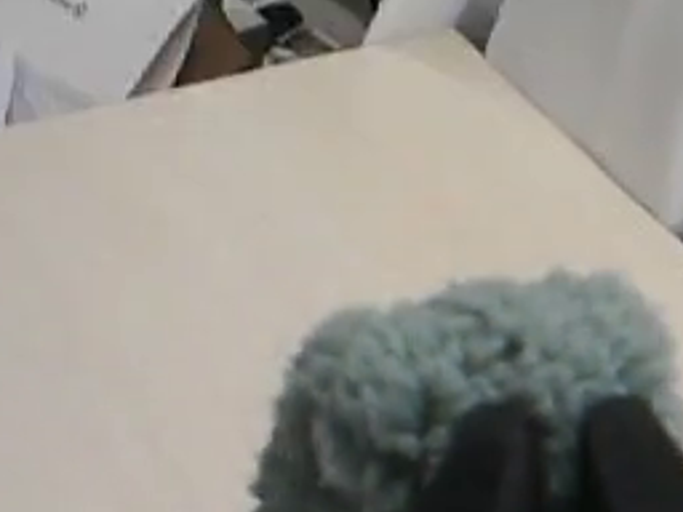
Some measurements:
> Distance from camera to the point at [625, 417]: does it exceed 8 centimeters?
Yep
> What's the distance from my viewpoint to the point at [281, 140] (centimetres)? Just the number.
88.2
> Quick one: depth of the point at [244, 244] (centimetres)? Just the number.
80.0
> Let me know the depth of the point at [654, 268]. Use centimetres. Just the number.
84.5
> If you stretched a string from the point at [281, 140] straight to the point at [654, 268], how long would it be (centimetres)? Just the number.
26.1
> In this picture, how far from the camera is the point at [652, 65] (centimetres)? Just the number.
83.1
